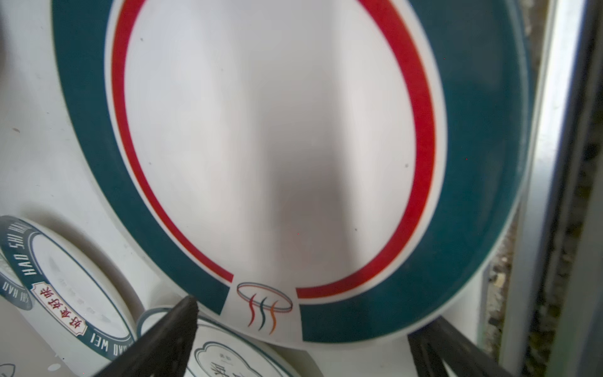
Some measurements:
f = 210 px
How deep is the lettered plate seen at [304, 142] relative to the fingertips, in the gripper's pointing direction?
About 2.7 centimetres along the axis.
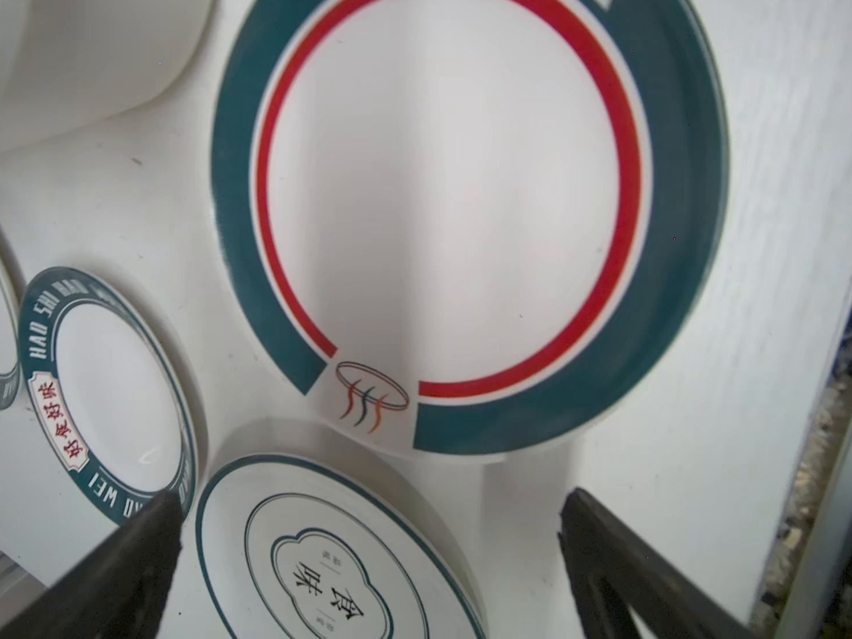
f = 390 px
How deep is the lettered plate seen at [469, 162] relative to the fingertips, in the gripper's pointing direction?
About 7.7 centimetres along the axis.
